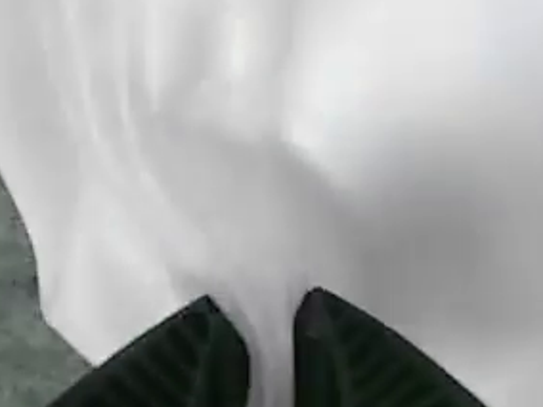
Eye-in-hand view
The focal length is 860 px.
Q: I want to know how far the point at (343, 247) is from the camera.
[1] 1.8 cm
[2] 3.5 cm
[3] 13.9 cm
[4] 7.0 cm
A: [3]
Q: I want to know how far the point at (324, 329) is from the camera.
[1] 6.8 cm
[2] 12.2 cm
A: [2]
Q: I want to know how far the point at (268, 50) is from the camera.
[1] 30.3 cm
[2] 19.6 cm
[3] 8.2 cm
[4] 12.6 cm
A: [4]
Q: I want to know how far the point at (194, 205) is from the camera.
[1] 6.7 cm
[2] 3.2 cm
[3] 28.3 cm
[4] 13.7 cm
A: [4]
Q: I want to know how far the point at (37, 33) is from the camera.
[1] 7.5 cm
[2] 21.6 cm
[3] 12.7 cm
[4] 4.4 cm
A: [3]
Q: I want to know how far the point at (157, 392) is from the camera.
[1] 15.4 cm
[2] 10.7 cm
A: [2]
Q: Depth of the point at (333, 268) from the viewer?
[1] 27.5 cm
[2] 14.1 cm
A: [2]
